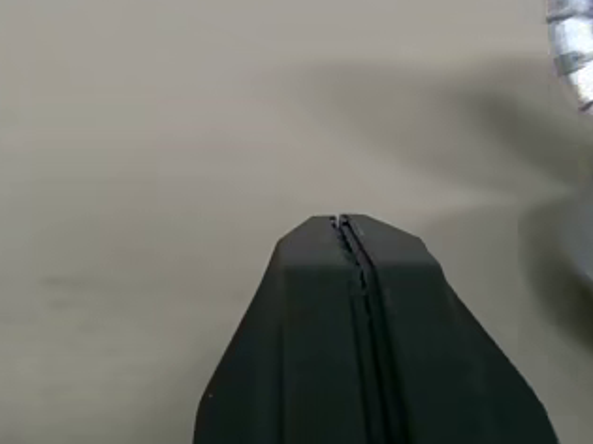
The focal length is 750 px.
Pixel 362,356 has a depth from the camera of 67 millimeters.
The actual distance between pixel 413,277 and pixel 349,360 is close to 13 millimeters.
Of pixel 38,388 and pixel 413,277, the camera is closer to pixel 413,277.
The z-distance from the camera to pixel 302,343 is 68 millimeters.
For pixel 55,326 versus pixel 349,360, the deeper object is pixel 55,326.
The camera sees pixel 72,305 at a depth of 163 millimeters.
